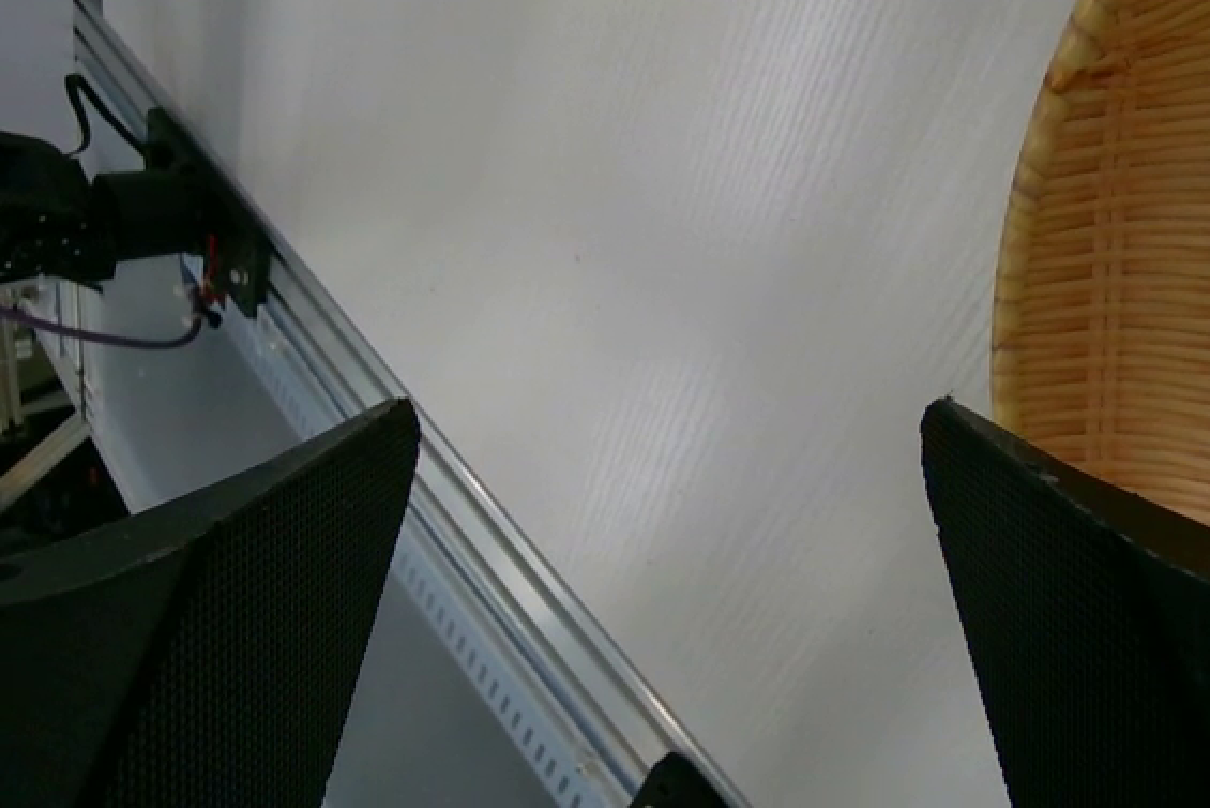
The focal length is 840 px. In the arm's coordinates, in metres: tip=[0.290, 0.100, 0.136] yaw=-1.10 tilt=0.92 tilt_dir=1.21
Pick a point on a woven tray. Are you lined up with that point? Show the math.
Woven tray: at (1183, 294)
Where the gripper would land if it went straight down: (956, 293)
Offset right in the picture ≈ 0.059 m
Offset up in the picture ≈ 0.012 m
Picture right, in the arm's axes = (cos(yaw), sin(yaw)) = (cos(-1.10), sin(-1.10)) = (0.454, -0.891)
Picture up, in the arm's axes = (-sin(yaw), cos(yaw)) = (0.891, 0.454)
Move = offset right * picture right + offset up * picture up = 0.059 * (0.454, -0.891) + 0.012 * (0.891, 0.454) = (0.037, -0.047) m
New position = tip + move = (0.290, 0.100) + (0.037, -0.047) = (0.327, 0.053) m
Length of the move = sqrt(0.037^2 + (-0.047)^2) = 0.060 m
Lined up (within 0.02 m)? 0.060 >= 0.02, so no
